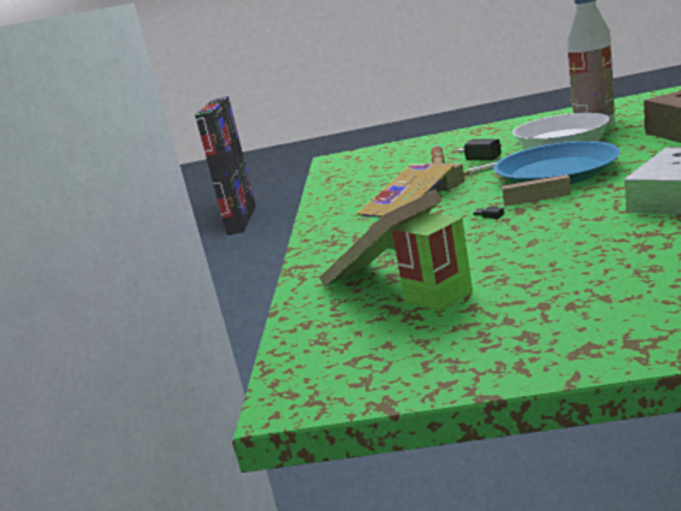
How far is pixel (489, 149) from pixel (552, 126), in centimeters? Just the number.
13

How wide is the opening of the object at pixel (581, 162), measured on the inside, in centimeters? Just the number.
14

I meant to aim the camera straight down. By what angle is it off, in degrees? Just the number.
70

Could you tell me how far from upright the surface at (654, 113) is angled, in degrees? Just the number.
0

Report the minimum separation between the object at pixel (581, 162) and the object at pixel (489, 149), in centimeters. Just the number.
6

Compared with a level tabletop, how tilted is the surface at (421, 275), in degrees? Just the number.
90

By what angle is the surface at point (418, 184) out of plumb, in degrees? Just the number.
77

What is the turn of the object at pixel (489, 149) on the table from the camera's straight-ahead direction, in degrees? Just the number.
45

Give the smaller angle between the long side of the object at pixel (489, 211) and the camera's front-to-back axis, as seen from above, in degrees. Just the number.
47

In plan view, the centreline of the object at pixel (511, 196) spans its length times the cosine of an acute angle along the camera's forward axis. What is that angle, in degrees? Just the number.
83

